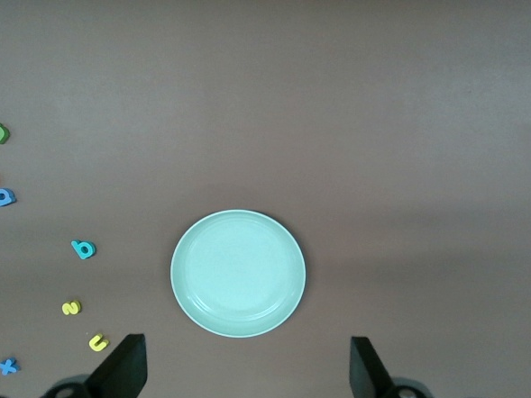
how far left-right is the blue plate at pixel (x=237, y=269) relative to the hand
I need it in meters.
Probably 0.042 meters to the left.
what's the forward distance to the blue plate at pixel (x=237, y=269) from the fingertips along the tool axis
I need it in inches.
About 14.4 inches along the axis.
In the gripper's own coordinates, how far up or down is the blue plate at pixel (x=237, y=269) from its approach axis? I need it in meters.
It's 0.063 meters down in the gripper's frame.
